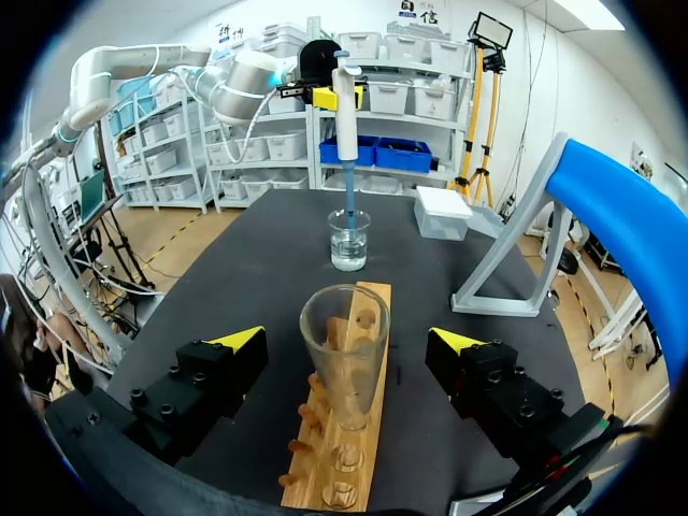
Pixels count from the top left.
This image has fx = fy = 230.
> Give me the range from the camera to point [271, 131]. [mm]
Depth: 2063 mm.
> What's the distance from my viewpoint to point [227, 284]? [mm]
339 mm or so.
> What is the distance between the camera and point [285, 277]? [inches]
Point [285, 277] sits about 14.0 in away.
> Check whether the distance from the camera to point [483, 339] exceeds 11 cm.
yes
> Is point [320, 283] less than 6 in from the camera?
no
